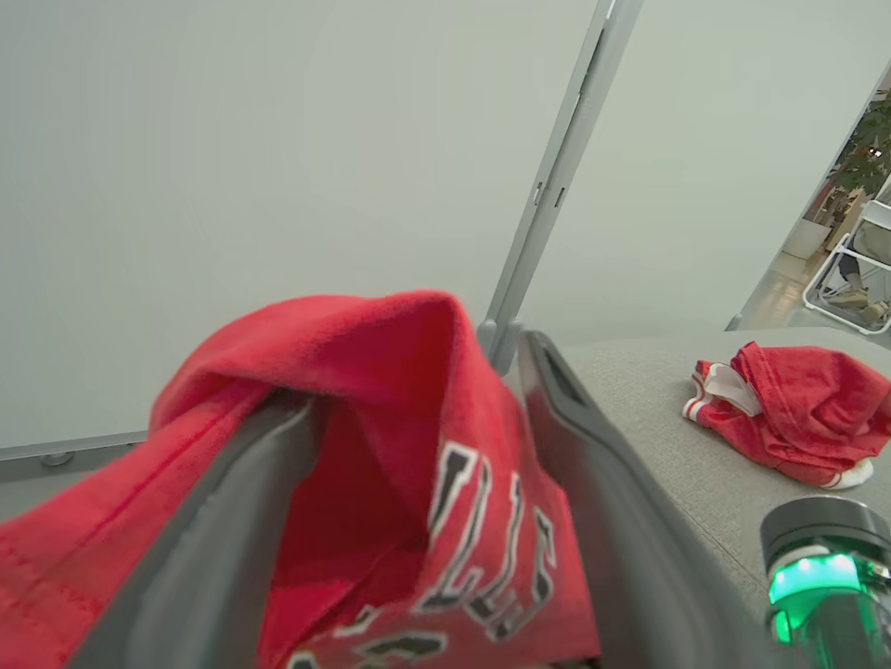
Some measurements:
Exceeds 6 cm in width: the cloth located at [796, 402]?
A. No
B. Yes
B
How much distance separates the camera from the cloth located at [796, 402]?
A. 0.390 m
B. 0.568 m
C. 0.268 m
A
